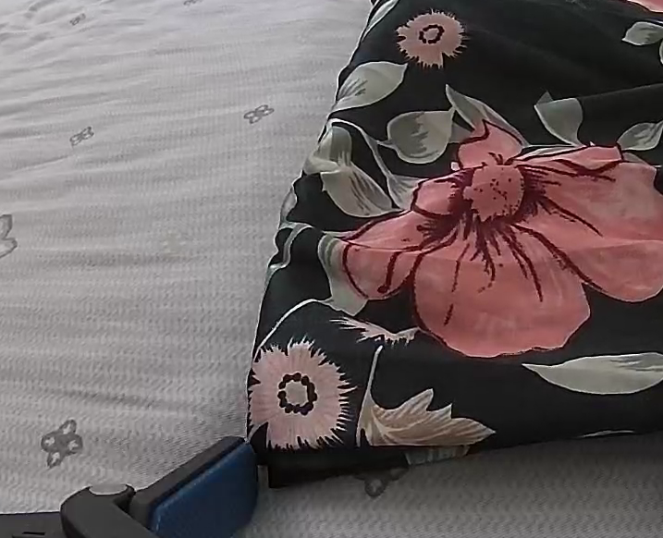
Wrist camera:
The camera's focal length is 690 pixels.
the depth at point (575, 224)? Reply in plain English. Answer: That's 18.8 centimetres.
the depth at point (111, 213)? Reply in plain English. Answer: That's 24.3 centimetres.
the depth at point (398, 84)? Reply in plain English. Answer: That's 23.0 centimetres.
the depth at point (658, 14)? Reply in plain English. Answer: That's 28.8 centimetres.
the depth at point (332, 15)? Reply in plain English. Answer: That's 35.6 centimetres.
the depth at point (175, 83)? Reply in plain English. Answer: That's 32.0 centimetres.
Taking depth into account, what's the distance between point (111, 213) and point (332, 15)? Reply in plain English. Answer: It comes to 17.9 centimetres.
